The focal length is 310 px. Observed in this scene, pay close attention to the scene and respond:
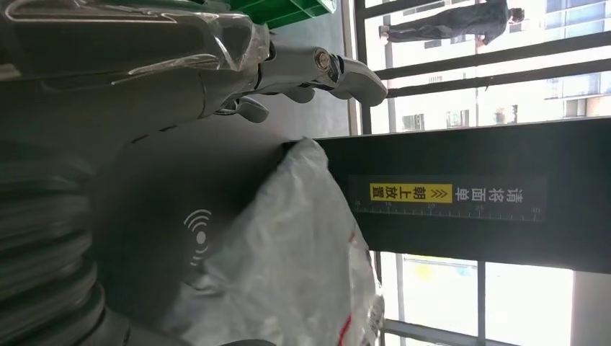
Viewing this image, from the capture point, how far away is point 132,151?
0.242m
